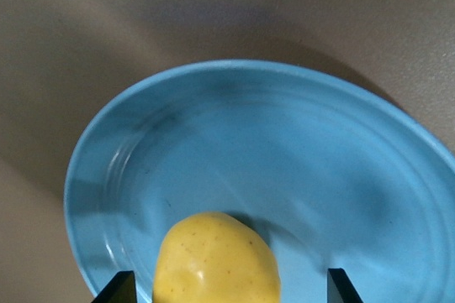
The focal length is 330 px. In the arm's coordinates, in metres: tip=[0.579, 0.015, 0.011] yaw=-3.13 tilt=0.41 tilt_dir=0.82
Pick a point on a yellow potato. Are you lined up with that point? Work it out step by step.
Yellow potato: at (216, 289)
Going straight down, the gripper lands at: (232, 276)
Error right in the picture ≈ 0.005 m (measured in the arm's xy plane; from this camera angle, the point appears left of the landing spot)
Error up in the picture ≈ 0.023 m (measured in the arm's xy plane; from this camera angle, the point appears below the landing spot)
Picture right, in the arm's axes = (cos(yaw), sin(yaw)) = (cos(-3.13), sin(-3.13)) = (-1.000, -0.012)
Picture up, in the arm's axes = (-sin(yaw), cos(yaw)) = (0.012, -1.000)
Move = error right * picture right + error up * picture up = 0.005 * (-1.000, -0.012) + 0.023 * (0.012, -1.000) = (-0.005, -0.023) m
Goal = tip + move = (0.579, 0.015) + (-0.005, -0.023) = (0.574, -0.008) m
Length of the move = sqrt((-0.005)^2 + (-0.023)^2) = 0.024 m
Lined up (within 0.02 m)? 0.024 >= 0.02, so no
